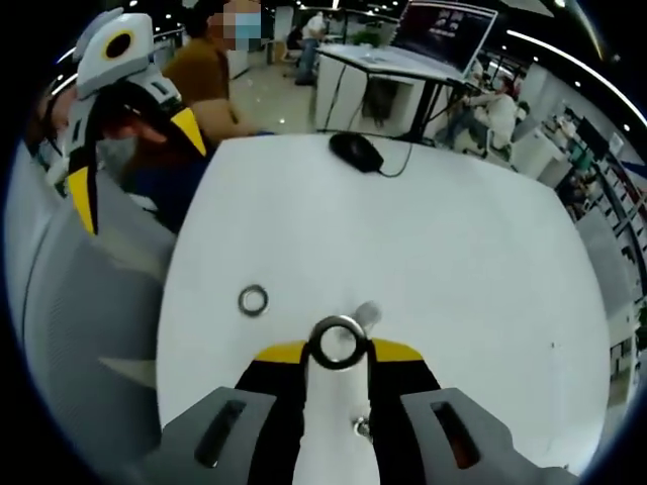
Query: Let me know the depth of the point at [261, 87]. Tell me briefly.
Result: Maybe 273 centimeters.
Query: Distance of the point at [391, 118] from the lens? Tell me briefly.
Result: I'd say 186 centimeters.
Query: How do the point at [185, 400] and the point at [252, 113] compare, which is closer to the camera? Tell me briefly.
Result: The point at [185, 400] sits closer.
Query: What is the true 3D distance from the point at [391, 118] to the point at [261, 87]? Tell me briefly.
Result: roughly 242 centimeters
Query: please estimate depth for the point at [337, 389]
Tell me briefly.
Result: The camera is 17 centimeters from the point at [337, 389].
